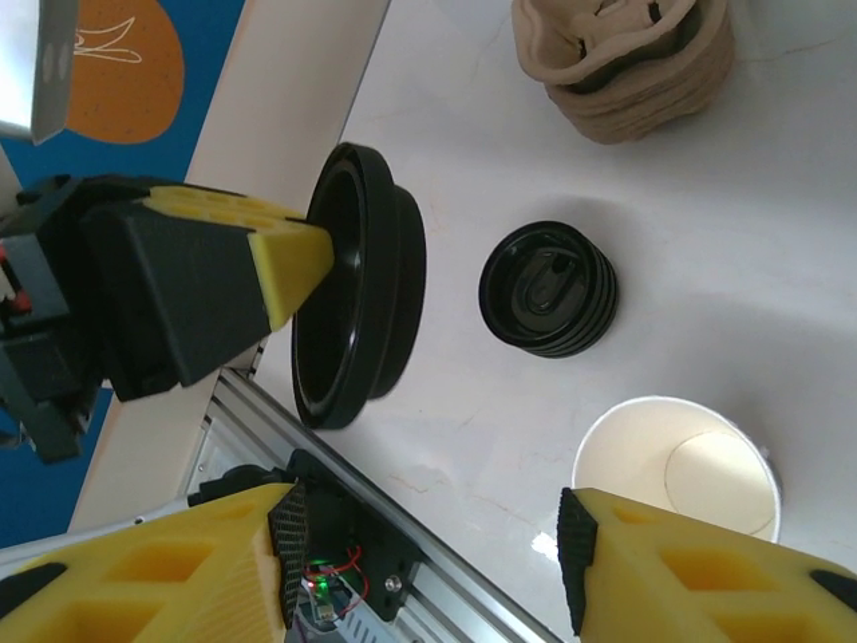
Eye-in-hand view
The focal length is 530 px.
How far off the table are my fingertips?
29 centimetres
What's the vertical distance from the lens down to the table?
36 centimetres
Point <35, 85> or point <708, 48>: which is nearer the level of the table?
point <708, 48>
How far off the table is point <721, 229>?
0 centimetres
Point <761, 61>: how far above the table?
0 centimetres
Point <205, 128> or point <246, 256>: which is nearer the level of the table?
point <205, 128>
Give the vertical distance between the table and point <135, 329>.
30 centimetres
